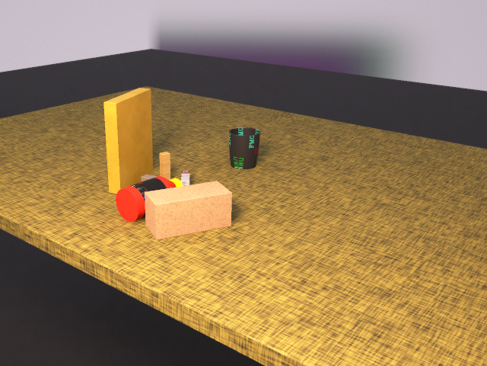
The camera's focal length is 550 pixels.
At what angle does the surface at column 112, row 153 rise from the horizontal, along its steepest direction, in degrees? 90 degrees
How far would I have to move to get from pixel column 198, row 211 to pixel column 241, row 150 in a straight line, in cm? 29.1 cm
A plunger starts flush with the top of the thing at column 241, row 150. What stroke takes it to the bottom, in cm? 6.3 cm
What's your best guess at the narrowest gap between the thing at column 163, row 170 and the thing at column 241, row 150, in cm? 14.1 cm
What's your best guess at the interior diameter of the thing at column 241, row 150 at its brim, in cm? 5.7 cm
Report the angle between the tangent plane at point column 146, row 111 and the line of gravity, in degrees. 0 degrees
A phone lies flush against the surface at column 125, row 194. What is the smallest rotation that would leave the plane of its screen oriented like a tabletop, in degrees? 89 degrees
